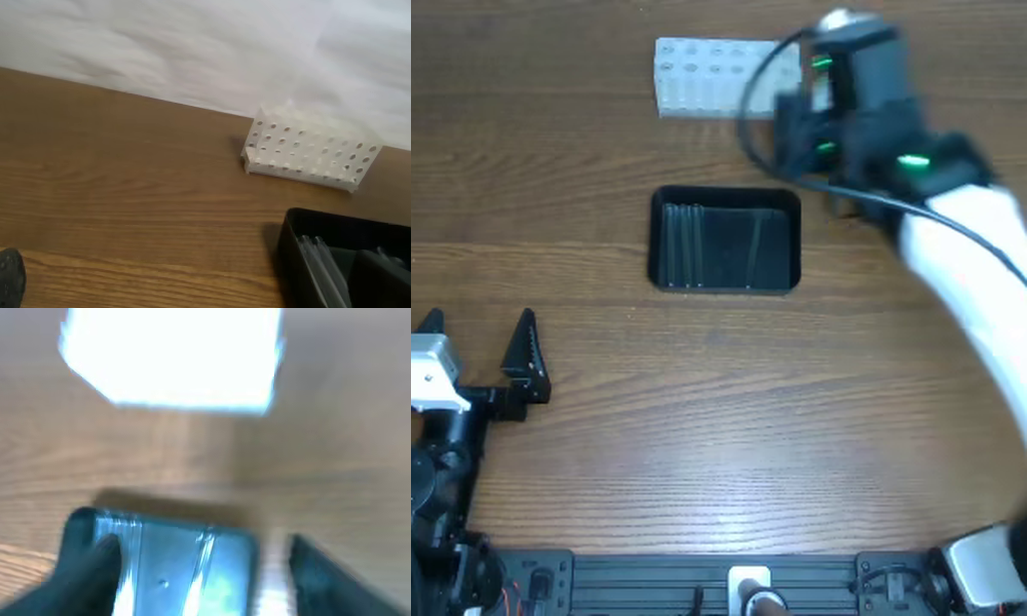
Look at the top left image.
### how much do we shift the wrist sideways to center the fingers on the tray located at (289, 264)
98 millimetres right

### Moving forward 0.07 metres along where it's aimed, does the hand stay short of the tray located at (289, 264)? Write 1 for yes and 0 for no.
1

